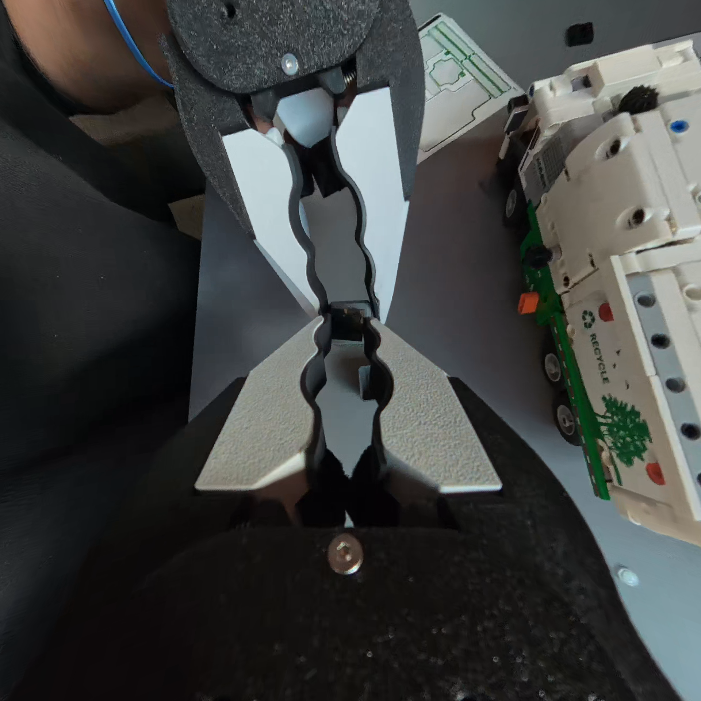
front-most of pixel 7,400, pixel 177,361	pixel 7,400
pixel 126,108 vs pixel 569,333 nearer	pixel 569,333
distance pixel 7,400 to pixel 126,108	11.0 inches
